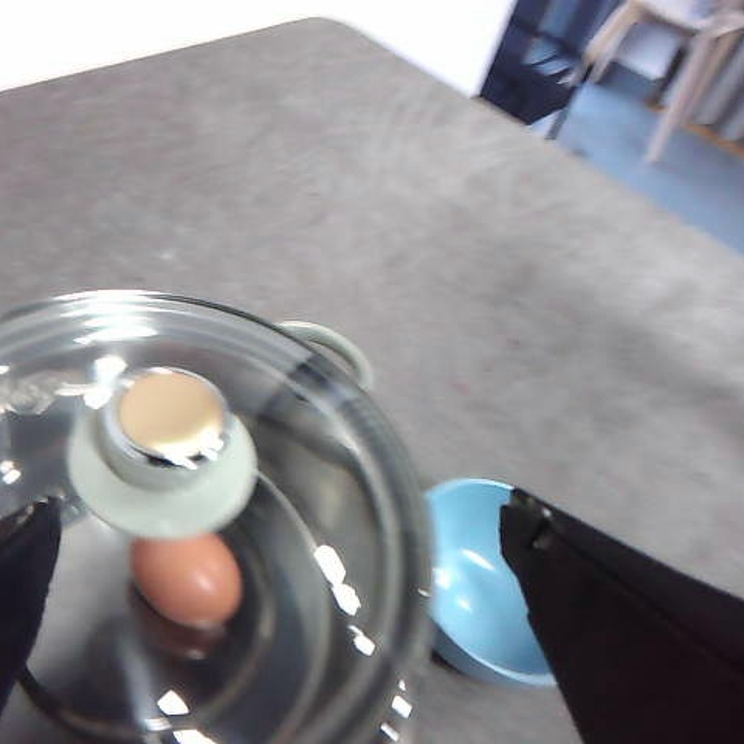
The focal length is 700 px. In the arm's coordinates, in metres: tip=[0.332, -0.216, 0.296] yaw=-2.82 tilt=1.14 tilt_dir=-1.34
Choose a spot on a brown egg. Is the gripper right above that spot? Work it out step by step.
Brown egg: pixel (189, 580)
Going straight down, the gripper lands: below the image
Error right in the image ~ -0.009 m
Error up in the image ~ 0.089 m
Image right, in the arm's axes = (cos(yaw), sin(yaw)) = (cos(-2.82), sin(-2.82)) = (-0.949, -0.316)
Image up, in the arm's axes = (-sin(yaw), cos(yaw)) = (0.316, -0.949)
Move = error right * image right + error up * image up = -0.009 * (-0.949, -0.316) + 0.089 * (0.316, -0.949) = (0.037, -0.082) m
Goal = tip + move = (0.332, -0.216) + (0.037, -0.082) = (0.369, -0.298) m
Distance to move = sqrt(0.037**2 + (-0.082)**2) = 0.090 m
Lined up (within 0.02 m)? 0.090 >= 0.02, so no
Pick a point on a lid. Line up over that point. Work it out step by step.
Lid: pixel (158, 394)
Going straight down, the gripper lands: below the image
Error right in the image ~ -0.031 m
Error up in the image ~ 0.104 m
Image right, in the arm's axes = (cos(yaw), sin(yaw)) = (cos(-2.82), sin(-2.82)) = (-0.949, -0.316)
Image up, in the arm's axes = (-sin(yaw), cos(yaw)) = (0.316, -0.949)
Move = error right * image right + error up * image up = -0.031 * (-0.949, -0.316) + 0.104 * (0.316, -0.949) = (0.062, -0.089) m
Goal = tip + move = (0.332, -0.216) + (0.062, -0.089) = (0.394, -0.305) m
Distance to move = sqrt(0.062**2 + (-0.089)**2) = 0.108 m
Lined up before the move (within 0.02 m)? 0.108 >= 0.02, so no
